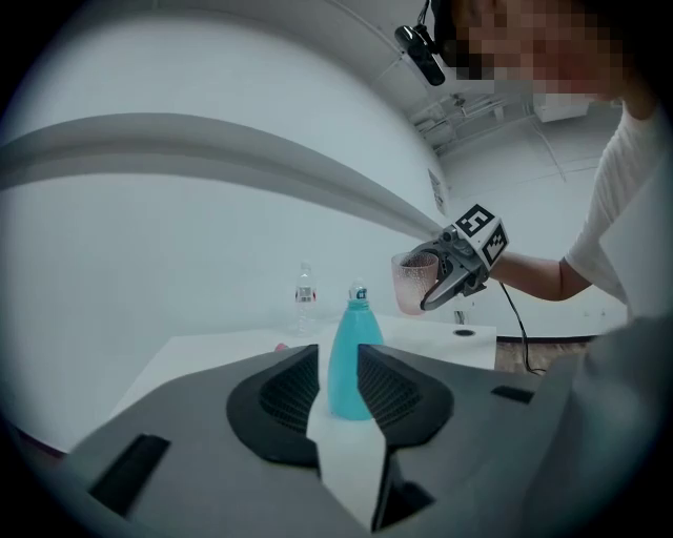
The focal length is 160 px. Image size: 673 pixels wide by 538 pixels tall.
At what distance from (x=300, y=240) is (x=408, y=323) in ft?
1.85

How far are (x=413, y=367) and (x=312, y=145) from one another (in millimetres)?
797

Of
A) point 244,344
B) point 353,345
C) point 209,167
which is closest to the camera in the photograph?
point 353,345

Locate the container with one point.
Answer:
[354, 358]

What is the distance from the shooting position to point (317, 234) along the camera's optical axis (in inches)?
29.49

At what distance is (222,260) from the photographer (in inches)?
19.46

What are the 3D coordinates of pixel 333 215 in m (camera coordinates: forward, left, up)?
(0.822, 0.019, 0.283)

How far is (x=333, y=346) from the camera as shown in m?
0.18

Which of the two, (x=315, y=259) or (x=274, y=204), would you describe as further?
(x=315, y=259)

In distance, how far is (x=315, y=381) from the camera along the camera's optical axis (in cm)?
10.3

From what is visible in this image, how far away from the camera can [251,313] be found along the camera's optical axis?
540 millimetres

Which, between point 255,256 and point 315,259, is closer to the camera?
point 255,256

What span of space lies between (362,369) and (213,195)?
2.310 ft

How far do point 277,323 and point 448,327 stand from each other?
625mm

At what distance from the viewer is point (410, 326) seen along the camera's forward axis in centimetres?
51.5

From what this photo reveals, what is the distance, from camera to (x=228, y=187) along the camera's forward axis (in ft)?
1.68

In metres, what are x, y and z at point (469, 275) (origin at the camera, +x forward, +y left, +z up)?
(0.209, -0.209, -0.011)

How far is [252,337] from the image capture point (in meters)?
0.43
